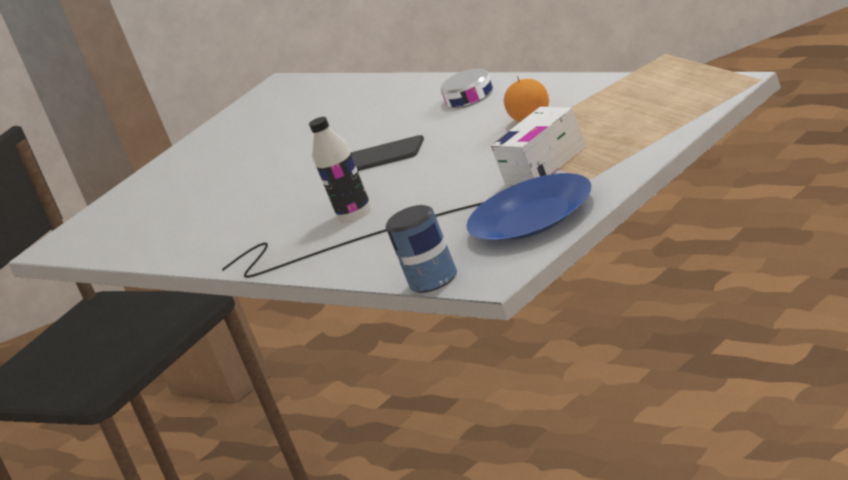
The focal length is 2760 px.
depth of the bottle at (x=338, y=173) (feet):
14
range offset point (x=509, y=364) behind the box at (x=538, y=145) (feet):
5
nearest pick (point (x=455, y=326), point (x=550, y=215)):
point (x=550, y=215)
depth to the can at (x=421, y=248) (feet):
13
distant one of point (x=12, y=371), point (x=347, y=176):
point (x=12, y=371)
